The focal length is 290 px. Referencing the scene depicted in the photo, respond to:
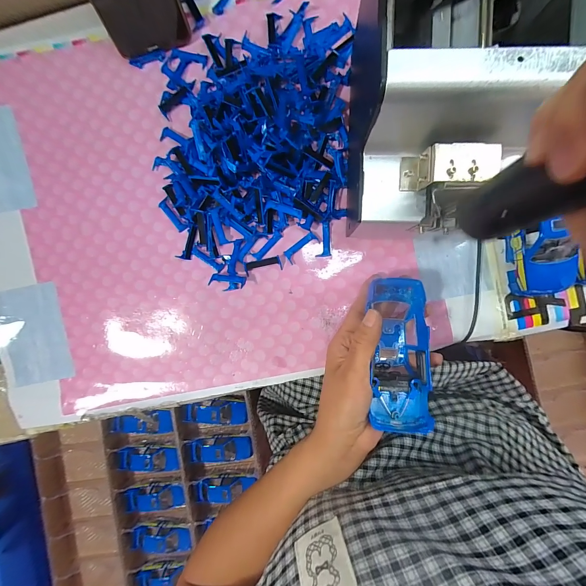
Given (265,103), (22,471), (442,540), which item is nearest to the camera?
(442,540)

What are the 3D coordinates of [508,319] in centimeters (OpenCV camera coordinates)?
(21.9, 2.7, 29.6)

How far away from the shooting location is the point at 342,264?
1.000ft

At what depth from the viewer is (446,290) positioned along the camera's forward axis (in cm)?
29.9

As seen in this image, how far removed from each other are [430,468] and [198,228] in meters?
0.331

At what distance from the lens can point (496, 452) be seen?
296mm

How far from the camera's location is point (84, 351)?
32.2 cm

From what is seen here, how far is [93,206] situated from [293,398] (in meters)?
0.354

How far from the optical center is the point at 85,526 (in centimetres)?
64.2

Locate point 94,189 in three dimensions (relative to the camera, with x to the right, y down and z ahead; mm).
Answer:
(-213, -111, 313)

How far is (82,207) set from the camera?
314mm

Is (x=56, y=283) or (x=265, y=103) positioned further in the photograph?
(x=56, y=283)

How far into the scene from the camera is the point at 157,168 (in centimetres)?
30.7

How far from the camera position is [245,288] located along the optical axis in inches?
12.21

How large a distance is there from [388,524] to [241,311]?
21.7 cm

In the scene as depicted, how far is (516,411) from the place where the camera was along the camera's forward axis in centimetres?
37.4

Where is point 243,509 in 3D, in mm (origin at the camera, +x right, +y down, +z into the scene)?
(-49, 217, 291)

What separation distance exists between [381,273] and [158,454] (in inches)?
23.81

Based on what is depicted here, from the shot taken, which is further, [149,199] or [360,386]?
[149,199]

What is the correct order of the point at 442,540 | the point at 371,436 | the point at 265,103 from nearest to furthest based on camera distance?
the point at 442,540 < the point at 371,436 < the point at 265,103

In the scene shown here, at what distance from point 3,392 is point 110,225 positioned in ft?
0.775

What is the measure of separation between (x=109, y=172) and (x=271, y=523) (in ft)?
1.274

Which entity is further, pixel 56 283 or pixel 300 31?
pixel 56 283
